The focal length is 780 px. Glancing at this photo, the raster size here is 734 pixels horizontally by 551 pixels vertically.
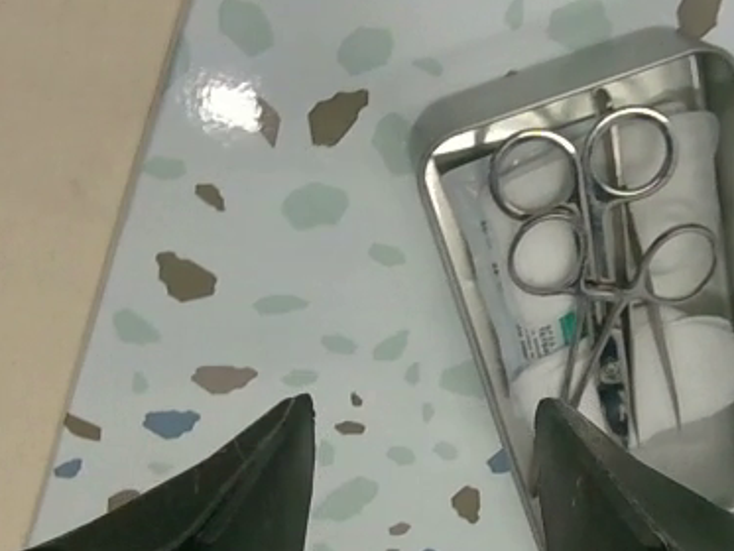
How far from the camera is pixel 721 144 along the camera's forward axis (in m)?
0.218

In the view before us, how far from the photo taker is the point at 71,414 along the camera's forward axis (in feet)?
0.869

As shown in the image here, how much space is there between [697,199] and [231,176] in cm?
13.8

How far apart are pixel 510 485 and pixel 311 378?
0.090m

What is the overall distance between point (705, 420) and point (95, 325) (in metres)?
0.214

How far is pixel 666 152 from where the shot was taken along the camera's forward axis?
21.5 cm

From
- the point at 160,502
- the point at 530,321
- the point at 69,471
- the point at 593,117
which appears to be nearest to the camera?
the point at 160,502

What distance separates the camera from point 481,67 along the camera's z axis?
0.217 meters

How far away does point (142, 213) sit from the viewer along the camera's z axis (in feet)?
0.763

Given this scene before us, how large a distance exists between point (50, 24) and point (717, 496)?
0.281 m

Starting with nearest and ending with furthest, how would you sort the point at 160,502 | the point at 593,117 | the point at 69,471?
the point at 160,502
the point at 593,117
the point at 69,471

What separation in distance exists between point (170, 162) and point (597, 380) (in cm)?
15.2

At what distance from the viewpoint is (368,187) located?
232 mm

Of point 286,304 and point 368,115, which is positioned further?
point 286,304

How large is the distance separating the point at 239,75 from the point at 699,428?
202mm

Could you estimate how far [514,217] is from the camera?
0.222 meters

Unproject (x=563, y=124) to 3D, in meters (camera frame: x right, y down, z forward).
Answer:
(0.055, -0.042, 0.215)

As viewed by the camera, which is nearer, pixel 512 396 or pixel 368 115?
pixel 368 115

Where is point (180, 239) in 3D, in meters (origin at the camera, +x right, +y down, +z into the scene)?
(-0.055, -0.011, 0.237)

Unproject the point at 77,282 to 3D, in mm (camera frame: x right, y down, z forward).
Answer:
(-87, 2, 241)

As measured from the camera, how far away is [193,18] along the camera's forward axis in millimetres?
208

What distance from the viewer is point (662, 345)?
0.823 feet

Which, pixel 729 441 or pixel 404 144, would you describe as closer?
pixel 404 144
